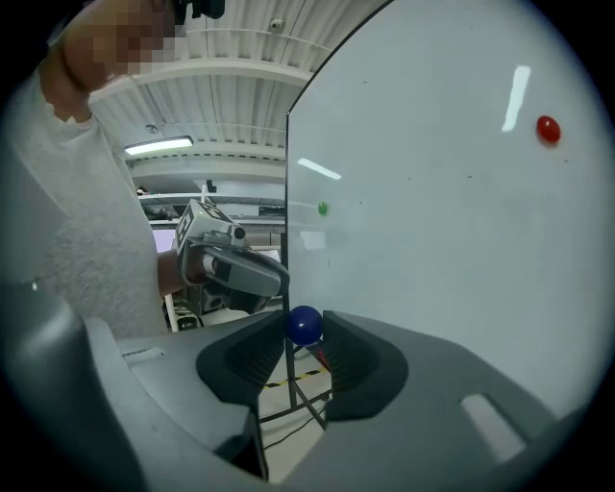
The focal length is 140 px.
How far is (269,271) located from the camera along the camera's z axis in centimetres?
14.0

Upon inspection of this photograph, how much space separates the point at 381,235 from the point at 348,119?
0.894ft

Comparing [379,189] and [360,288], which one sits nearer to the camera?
[379,189]

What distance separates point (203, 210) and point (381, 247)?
0.912ft

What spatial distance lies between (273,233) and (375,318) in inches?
143.41

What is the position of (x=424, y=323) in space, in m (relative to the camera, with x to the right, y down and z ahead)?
(0.163, 0.111, 0.154)

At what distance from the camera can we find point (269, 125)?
182.4 cm

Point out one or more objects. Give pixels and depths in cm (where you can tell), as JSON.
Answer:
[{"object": "board", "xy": [452, 239]}, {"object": "blue magnet", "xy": [305, 325], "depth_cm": 9.5}]

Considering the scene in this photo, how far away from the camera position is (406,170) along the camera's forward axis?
0.18 meters

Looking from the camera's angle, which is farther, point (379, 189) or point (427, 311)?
point (379, 189)

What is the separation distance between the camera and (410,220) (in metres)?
0.18

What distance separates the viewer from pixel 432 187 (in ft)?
0.48

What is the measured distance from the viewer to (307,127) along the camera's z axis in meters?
0.41

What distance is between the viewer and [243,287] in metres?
0.14

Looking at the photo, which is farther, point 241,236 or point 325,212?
point 325,212

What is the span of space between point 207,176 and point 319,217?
3256 millimetres

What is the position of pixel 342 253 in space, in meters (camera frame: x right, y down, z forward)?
(0.074, 0.020, 0.300)

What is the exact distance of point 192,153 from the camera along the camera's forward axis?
2.05m
